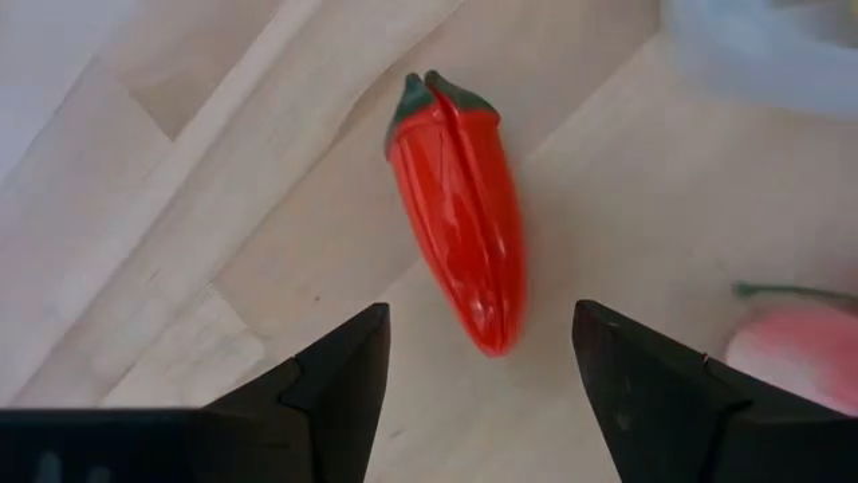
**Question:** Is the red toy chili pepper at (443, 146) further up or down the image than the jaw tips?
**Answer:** In the image, the red toy chili pepper at (443, 146) appears further up.

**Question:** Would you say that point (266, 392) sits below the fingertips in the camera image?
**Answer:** Yes.

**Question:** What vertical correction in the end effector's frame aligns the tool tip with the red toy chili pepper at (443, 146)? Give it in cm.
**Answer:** Move 4.1 centimeters up.

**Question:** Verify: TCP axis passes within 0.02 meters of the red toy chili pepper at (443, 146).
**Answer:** no

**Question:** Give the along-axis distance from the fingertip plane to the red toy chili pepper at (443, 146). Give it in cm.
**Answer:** 1.6 centimeters or so.

